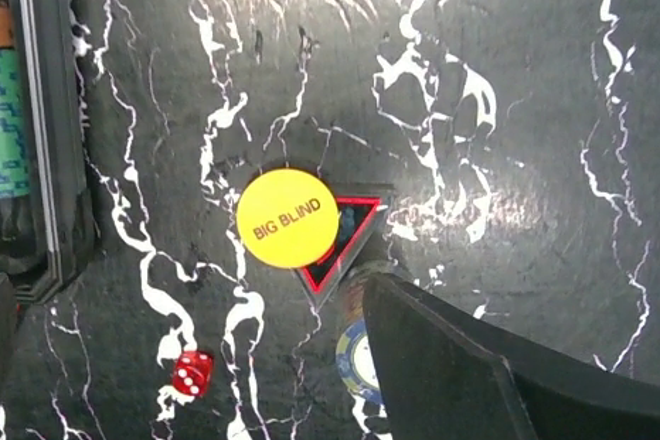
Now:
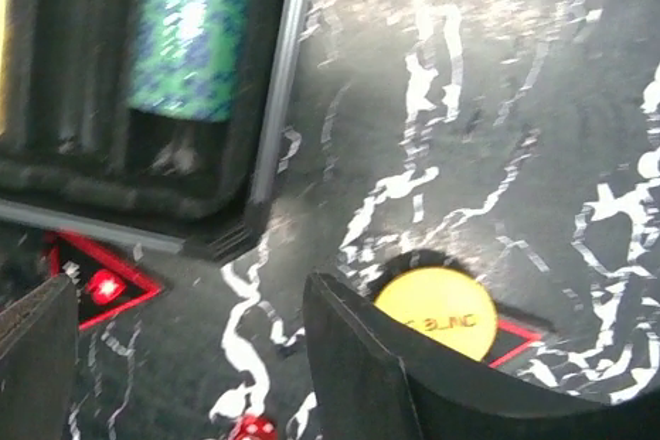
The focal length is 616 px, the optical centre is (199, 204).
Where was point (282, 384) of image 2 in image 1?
[202, 316]
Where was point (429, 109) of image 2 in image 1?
[219, 48]
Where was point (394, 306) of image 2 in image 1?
[250, 214]
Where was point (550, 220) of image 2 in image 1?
[351, 100]
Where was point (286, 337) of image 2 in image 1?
[189, 274]
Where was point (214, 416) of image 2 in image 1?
[162, 362]
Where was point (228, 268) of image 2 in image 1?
[124, 233]
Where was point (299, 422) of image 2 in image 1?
[229, 344]
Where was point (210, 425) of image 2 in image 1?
[162, 371]
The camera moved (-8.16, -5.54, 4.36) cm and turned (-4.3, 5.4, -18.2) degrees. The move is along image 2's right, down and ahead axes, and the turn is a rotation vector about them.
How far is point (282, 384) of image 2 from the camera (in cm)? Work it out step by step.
Match in image 1: (202, 316)
Lens distortion: small
With the camera's turn undone = (202, 316) rotated by (4.3, -5.4, 18.2) degrees = (117, 256)
Parallax in x = 117 − 282 = -165 px
Pixels from centre = 117 − 199 = -82 px
Depth = (focal length × move right − pixels from centre × move ahead) / parallax = (616 × (-8.16) − (-82) × 4.36) / (-165) = (-5026.56 − (-357.52)) / (-165) = -4669.04 / (-165) = 28.3 cm
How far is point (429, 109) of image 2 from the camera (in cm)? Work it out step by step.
Match in image 1: (219, 48)
Lens distortion: small
With the camera's turn undone = (219, 48) rotated by (4.3, -5.4, 18.2) degrees = (218, 4)
Parallax in x = 218 − 429 = -211 px
Pixels from centre = 218 − 199 = 19 px
Depth = (focal length × move right − pixels from centre × move ahead) / parallax = (616 × (-8.16) − 19 × 4.36) / (-211) = (-5026.56 − 82.84) / (-211) = -5109.4 / (-211) = 24.2 cm
